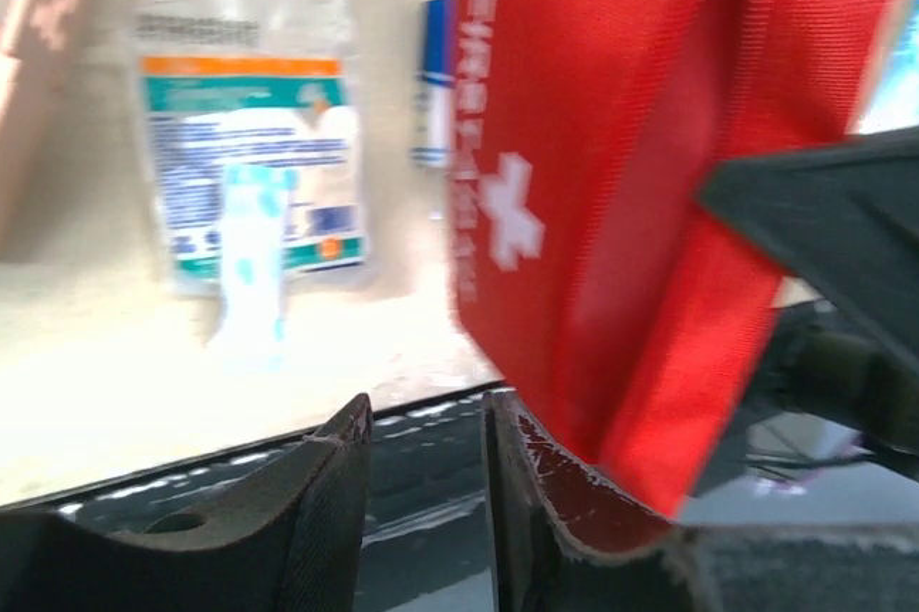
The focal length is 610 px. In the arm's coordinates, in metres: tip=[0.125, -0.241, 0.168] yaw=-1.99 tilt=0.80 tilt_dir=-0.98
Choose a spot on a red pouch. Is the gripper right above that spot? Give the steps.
Red pouch: at (655, 66)
Spot straight below the gripper: (290, 303)
Offset right in the image ≈ 0.041 m
Offset up in the image ≈ 0.078 m
Image right, in the arm's axes = (cos(yaw), sin(yaw)) = (cos(-1.99), sin(-1.99)) = (-0.407, -0.913)
Image up, in the arm's axes = (-sin(yaw), cos(yaw)) = (0.913, -0.407)
Move = offset right * image right + offset up * image up = 0.041 * (-0.407, -0.913) + 0.078 * (0.913, -0.407) = (0.055, -0.069) m
Target = tip + move = (0.125, -0.241) + (0.055, -0.069) = (0.180, -0.310) m
Length of the move = sqrt(0.055^2 + (-0.069)^2) = 0.088 m
Lined up (within 0.02 m)? 0.088 >= 0.02, so no
